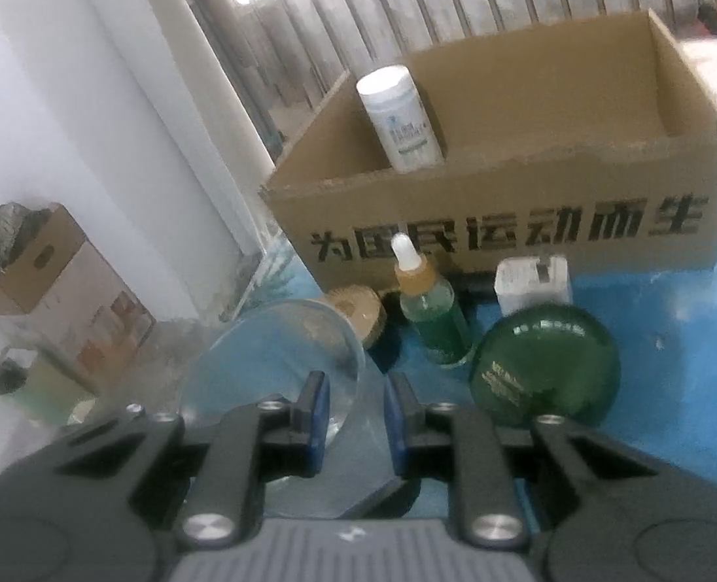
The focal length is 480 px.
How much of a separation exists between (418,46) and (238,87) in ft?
2.99

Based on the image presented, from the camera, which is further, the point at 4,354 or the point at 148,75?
the point at 4,354

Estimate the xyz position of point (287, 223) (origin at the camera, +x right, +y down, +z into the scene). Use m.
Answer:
(-0.054, -0.051, 0.369)

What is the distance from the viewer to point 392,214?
327 millimetres

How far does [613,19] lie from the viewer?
14.19 inches

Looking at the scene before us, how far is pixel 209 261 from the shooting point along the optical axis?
139.8 cm

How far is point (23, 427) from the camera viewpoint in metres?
1.35

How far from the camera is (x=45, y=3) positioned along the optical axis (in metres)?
0.85

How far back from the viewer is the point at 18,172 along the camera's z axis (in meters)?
1.13

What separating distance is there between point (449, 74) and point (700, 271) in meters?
0.31

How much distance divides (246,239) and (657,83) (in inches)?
48.27

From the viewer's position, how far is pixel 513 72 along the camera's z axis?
435 millimetres

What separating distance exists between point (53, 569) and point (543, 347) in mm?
235

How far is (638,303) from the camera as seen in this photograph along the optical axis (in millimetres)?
290

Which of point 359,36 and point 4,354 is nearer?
point 4,354

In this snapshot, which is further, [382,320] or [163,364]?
[163,364]

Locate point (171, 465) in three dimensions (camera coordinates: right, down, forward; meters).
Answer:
(-0.033, 0.031, 0.078)

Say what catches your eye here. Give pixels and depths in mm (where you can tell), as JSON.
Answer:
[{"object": "small carton", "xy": [51, 275], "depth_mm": 1154}, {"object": "green dropper bottle", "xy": [431, 308], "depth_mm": 291}, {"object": "wooden disc", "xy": [356, 308]}, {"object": "white jar", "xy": [402, 118], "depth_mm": 448}, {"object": "open cardboard box", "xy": [509, 223], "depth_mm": 301}, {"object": "white block", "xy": [532, 278], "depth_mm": 281}]
